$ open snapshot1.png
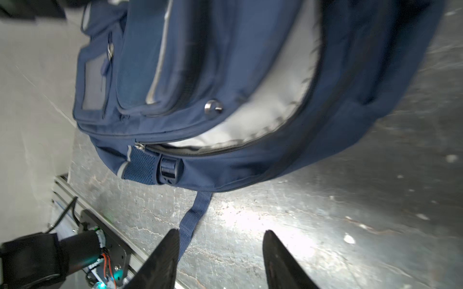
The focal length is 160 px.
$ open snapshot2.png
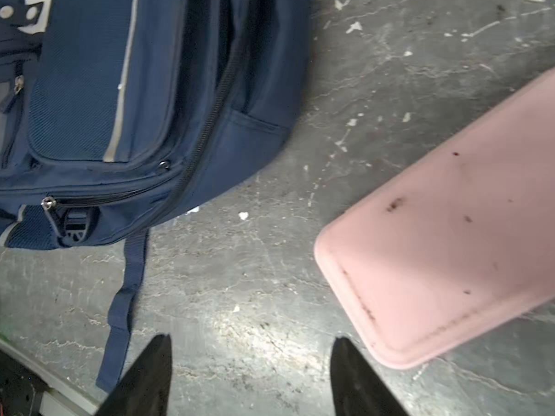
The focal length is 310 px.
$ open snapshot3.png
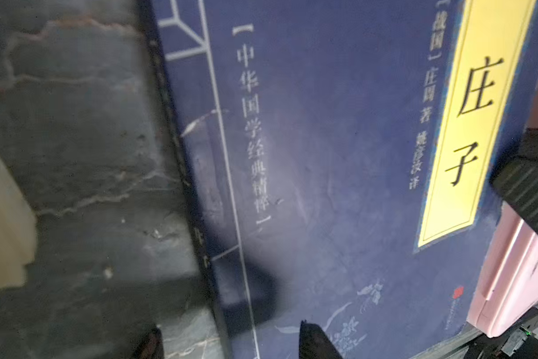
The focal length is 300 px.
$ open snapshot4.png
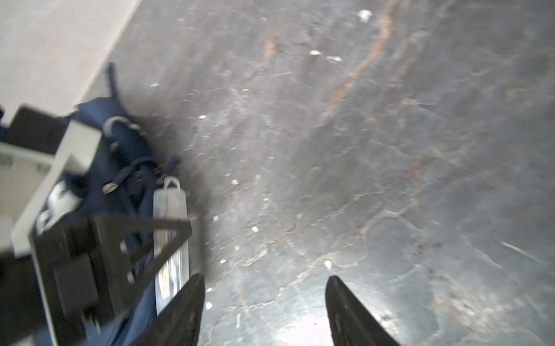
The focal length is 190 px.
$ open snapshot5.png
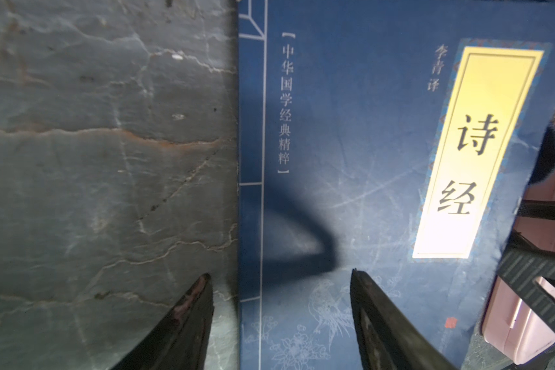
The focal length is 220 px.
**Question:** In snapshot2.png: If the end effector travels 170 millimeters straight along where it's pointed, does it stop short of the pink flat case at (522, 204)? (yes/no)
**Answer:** No

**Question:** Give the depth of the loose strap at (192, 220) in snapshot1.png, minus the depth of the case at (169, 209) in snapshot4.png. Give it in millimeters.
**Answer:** 38 millimeters

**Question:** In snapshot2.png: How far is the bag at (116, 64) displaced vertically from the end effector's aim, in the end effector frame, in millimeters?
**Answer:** Up by 48 millimeters

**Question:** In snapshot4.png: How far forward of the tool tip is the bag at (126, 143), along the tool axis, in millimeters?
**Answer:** 202 millimeters

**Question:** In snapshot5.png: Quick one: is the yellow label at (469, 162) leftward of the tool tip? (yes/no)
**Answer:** No

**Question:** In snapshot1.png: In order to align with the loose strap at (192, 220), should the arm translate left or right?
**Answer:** Left

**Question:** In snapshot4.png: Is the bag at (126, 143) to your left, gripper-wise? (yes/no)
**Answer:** Yes

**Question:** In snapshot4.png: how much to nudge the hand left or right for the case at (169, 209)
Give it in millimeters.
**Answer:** Left by 95 millimeters

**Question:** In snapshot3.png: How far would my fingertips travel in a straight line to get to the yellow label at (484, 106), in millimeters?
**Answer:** 117 millimeters

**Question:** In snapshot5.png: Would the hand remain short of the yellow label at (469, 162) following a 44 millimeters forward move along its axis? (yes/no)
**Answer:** No

